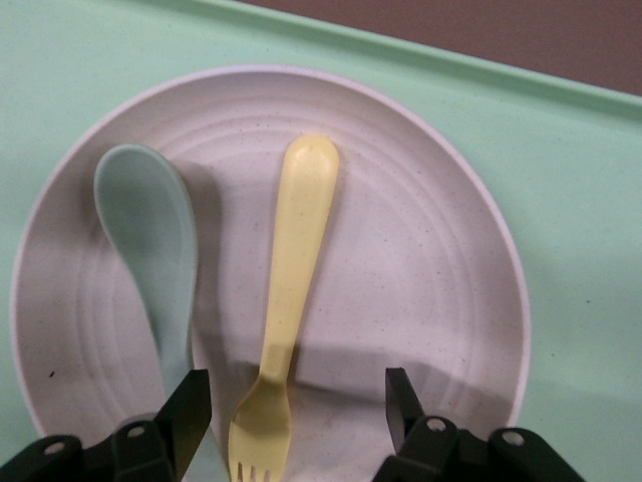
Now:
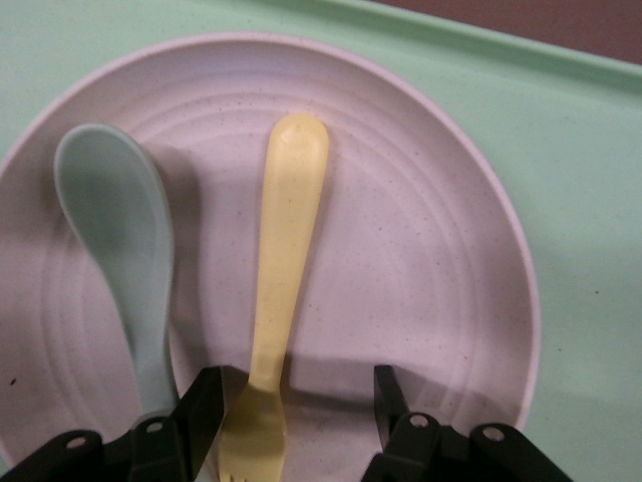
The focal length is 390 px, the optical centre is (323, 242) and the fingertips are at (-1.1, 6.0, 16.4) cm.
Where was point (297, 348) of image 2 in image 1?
[304, 347]
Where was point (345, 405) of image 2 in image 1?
[350, 398]
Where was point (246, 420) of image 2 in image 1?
[253, 414]
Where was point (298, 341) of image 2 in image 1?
[306, 341]
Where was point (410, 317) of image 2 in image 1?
[413, 322]
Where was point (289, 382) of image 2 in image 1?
[296, 378]
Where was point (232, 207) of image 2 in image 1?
[250, 218]
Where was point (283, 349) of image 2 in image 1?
[291, 349]
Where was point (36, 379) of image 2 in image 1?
[71, 372]
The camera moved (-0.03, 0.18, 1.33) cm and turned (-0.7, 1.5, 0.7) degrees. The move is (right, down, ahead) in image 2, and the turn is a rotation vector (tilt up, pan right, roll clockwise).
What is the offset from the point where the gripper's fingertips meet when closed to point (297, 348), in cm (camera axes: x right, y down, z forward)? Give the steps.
Same point in image 1: (304, 347)
Lens distortion: small
Without the rotation = (304, 347) rotated by (0.7, -1.5, -0.7) degrees = (295, 342)
Disparity in y = 342 − 348 = -6 px, too small to triangulate
Depth ≈ 14.9 cm
Right of the camera = (x − centre x) × depth ÷ focal length = (297 − 323) × 14.9 ÷ 390 = -1.0 cm
Down from the camera = (y − centre y) × depth ÷ focal length = (348 − 242) × 14.9 ÷ 390 = 4.0 cm
From the fingertips = (right, down, depth) − fingertips = (-1.0, 4.0, 14.9) − (-1.1, 6.0, 16.4) = (0.1, -2.0, -1.5) cm
If I closed now, would that point be between the fingertips? no
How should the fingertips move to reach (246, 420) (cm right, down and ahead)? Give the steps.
Same point in image 1: (253, 414)
Lens distortion: small
Without the rotation = (253, 414) rotated by (0.7, -1.5, -0.7) degrees = (245, 410)
Disparity in y = 410 − 420 = -10 px
Pixels from centre = 410 − 242 = 168 px
Depth = (focal length × move down − pixels from centre × move ahead) ÷ disparity = (390 × 0.18 − 168 × 1.33) ÷ (-10) = (70.2 − 223.44) ÷ (-10) = -153.24 ÷ (-10) = 15.3 cm
Right of the camera = (x − centre x) × depth ÷ focal length = (246 − 323) × 15.3 ÷ 390 = -3.0 cm
Down from the camera = (y − centre y) × depth ÷ focal length = (420 − 242) × 15.3 ÷ 390 = 7.0 cm
From the fingertips = (right, down, depth) − fingertips = (-3.0, 7.0, 15.3) − (-1.1, 6.0, 16.4) = (-1.9, 1.0, -1.1) cm
If I closed now, would that point be between the fingertips? maybe
